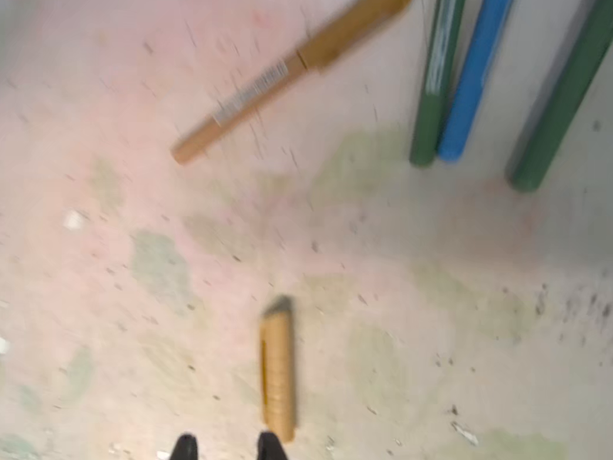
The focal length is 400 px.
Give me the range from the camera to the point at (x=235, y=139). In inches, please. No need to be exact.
The depth is 8 in.
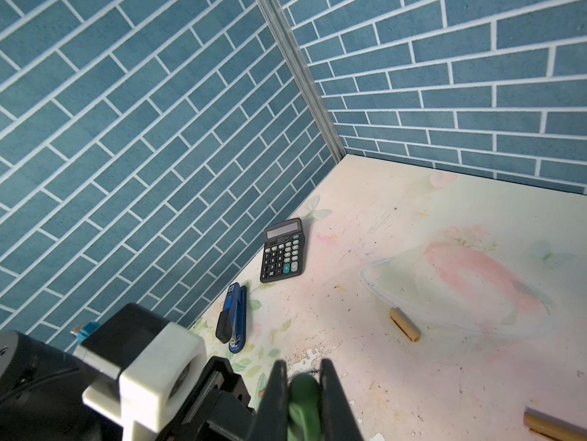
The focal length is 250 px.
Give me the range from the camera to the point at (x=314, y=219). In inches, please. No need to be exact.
The depth is 26 in.
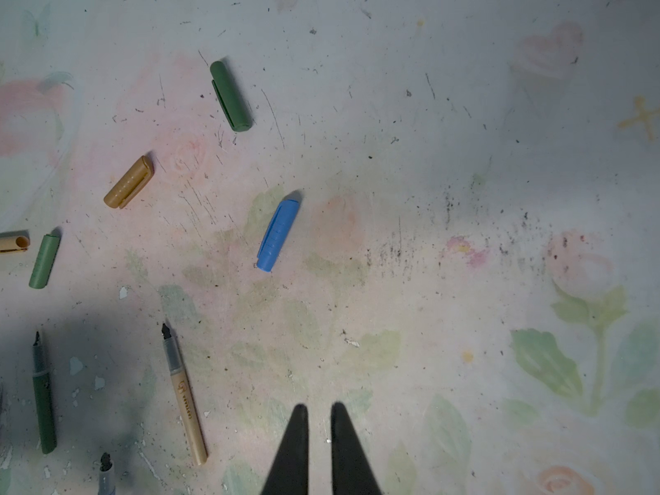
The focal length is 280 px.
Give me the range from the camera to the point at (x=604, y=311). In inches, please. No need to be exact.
The depth is 7 in.
